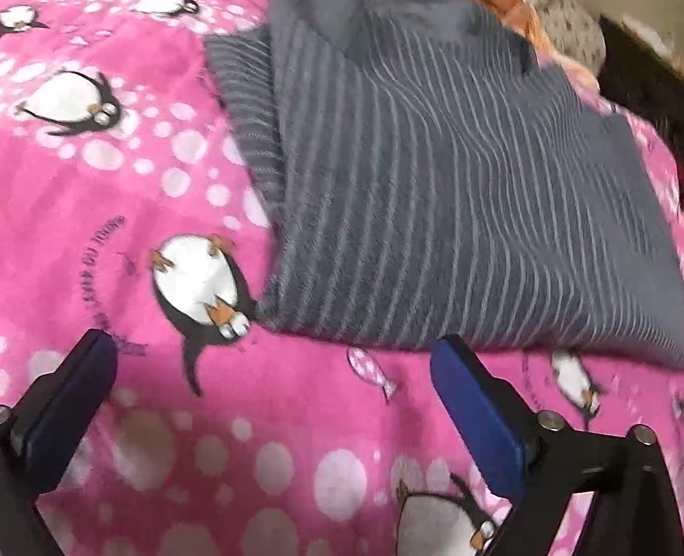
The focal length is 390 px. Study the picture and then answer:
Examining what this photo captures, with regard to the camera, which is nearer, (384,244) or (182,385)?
(182,385)

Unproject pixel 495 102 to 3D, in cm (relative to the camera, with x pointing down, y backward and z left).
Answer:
(-11.4, -23.3, -11.0)

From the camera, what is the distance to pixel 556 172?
0.732 ft

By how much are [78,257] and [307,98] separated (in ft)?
0.392

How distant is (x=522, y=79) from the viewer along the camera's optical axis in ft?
1.038

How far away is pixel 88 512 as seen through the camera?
0.246 feet

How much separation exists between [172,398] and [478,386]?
0.085 m

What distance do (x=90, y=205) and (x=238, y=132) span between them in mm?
78

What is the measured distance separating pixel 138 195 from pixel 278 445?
0.342ft

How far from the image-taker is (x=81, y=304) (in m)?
0.102

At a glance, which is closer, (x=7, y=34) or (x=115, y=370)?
(x=115, y=370)

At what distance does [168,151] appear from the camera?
0.494ft

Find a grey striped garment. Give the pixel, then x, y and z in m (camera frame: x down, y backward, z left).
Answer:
(455, 193), at (-0.036, -0.165, -0.051)

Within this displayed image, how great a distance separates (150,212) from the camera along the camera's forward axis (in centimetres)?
13.1

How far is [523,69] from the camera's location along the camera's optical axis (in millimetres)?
327

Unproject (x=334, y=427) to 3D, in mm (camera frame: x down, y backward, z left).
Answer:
(49, -121, 1)

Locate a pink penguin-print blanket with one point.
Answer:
(24, 212)

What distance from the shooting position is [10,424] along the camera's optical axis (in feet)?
0.174

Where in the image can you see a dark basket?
(682, 123)

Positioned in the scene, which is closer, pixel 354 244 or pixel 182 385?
pixel 182 385
